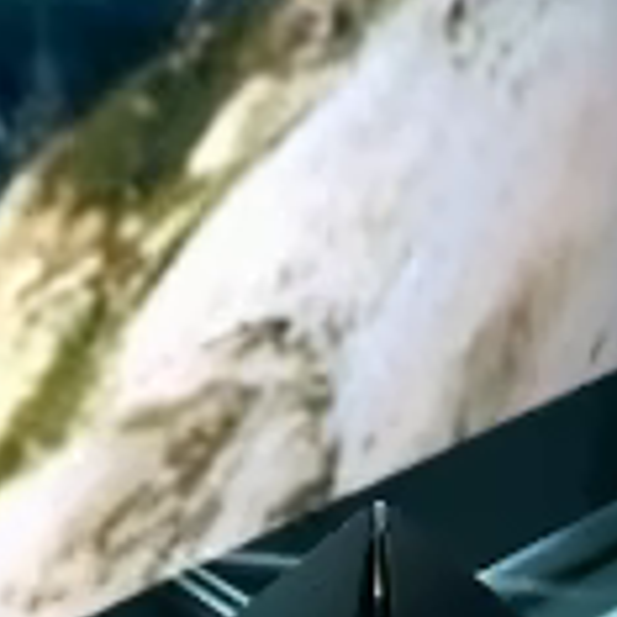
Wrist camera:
Relative to the camera, the spot at (461, 282) sits at a depth of 38.2 centimetres.
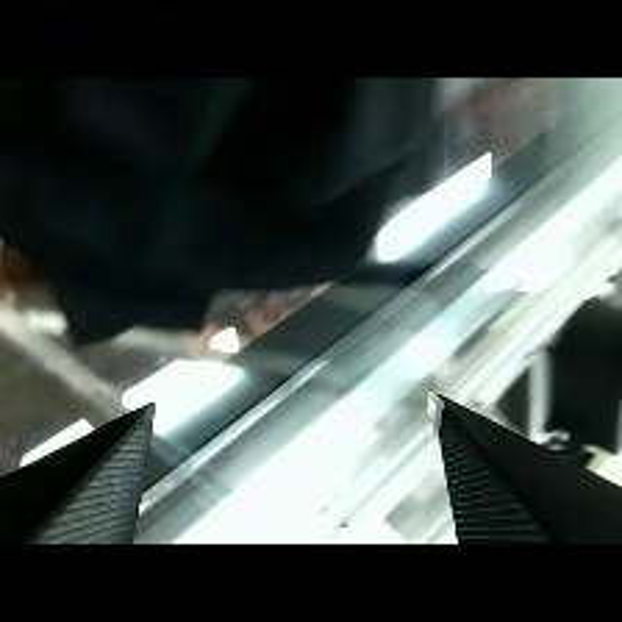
Relative to the camera, the spot at (395, 387) sits at a depth of 49.8 centimetres.
